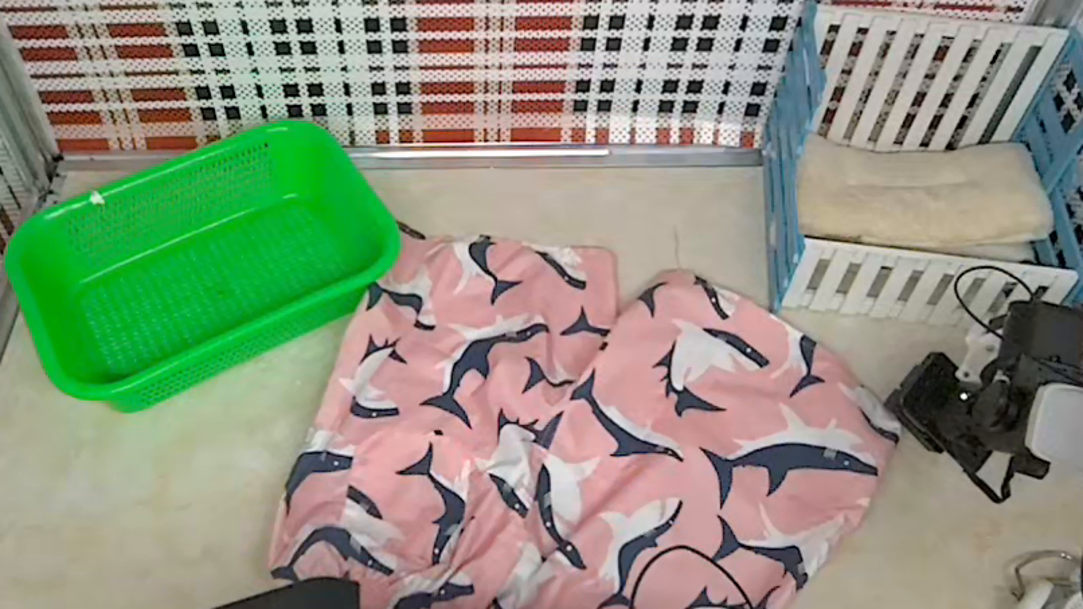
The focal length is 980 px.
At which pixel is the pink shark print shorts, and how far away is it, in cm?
(493, 441), 96.7 cm
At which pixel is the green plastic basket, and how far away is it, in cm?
(160, 284), 111.0 cm
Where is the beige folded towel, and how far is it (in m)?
(849, 190), 1.142 m
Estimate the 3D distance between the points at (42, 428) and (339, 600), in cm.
65.2
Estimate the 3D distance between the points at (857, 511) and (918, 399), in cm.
11.6
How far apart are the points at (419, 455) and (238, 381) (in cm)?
21.1
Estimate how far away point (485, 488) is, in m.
0.935
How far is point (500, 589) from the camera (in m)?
0.874
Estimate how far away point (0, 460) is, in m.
0.978
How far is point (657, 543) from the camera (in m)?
0.908
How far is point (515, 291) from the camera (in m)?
1.105
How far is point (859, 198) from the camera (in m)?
1.104
